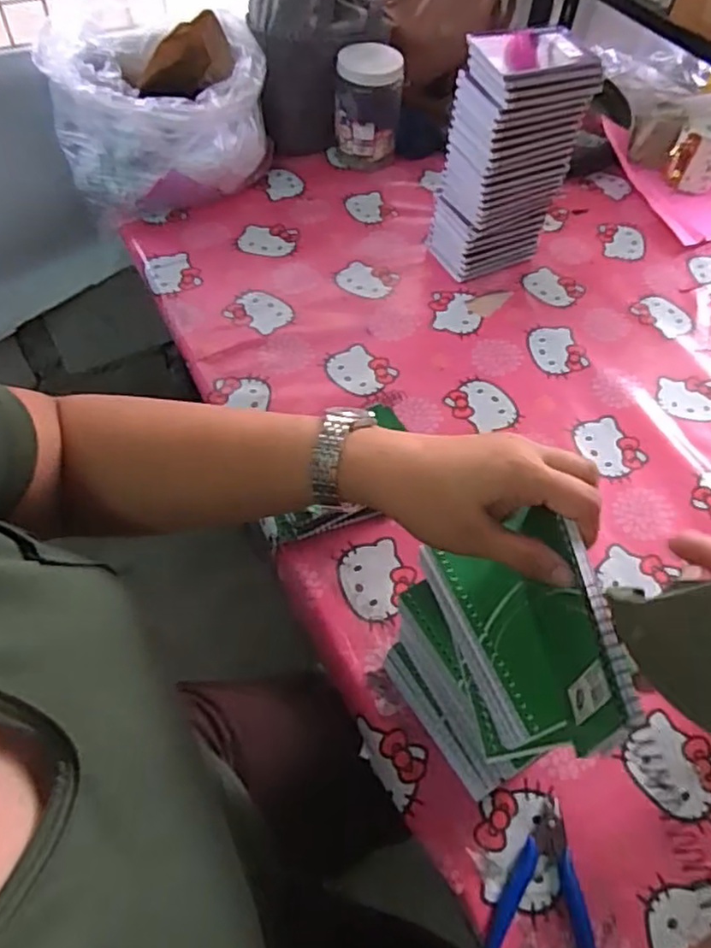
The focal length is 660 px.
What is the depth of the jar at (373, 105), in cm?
103.6
